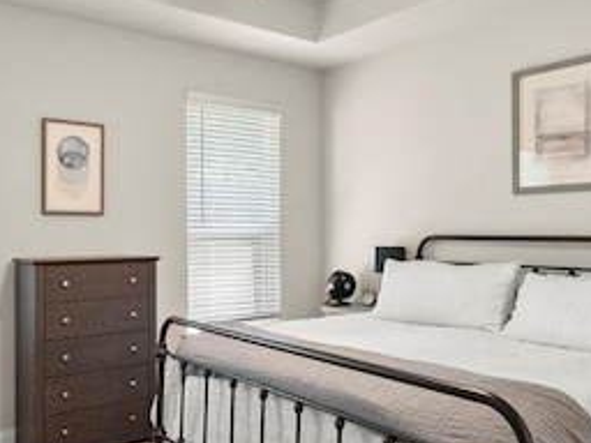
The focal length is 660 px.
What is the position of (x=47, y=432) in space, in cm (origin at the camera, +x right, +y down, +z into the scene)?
(-133, 113, 343)

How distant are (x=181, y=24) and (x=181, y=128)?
679mm

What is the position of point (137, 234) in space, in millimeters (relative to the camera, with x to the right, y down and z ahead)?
(-1028, 91, 4253)

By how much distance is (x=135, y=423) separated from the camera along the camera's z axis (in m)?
3.77

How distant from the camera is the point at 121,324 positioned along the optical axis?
375cm

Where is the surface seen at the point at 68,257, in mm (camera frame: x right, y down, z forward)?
(-1321, 214, 3788)

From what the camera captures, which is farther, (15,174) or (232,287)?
(232,287)

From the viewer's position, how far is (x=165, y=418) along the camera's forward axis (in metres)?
3.13

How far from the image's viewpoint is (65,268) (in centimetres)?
352

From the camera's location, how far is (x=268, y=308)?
4973 mm

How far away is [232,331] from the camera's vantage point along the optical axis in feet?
9.55

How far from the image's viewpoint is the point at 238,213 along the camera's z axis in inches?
189

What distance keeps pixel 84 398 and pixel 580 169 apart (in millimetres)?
2992

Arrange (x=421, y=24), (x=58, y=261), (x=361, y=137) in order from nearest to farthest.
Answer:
(x=58, y=261) < (x=421, y=24) < (x=361, y=137)

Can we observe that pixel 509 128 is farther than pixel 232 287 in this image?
No

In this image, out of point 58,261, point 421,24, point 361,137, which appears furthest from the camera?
point 361,137

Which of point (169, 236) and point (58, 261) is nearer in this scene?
point (58, 261)

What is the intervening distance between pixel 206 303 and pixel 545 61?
2.62 metres

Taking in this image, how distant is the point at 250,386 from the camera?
2.59m

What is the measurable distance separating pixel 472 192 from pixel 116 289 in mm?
2254

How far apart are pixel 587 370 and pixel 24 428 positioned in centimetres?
285

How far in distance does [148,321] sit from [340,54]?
234 centimetres

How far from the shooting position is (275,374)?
2.43 metres
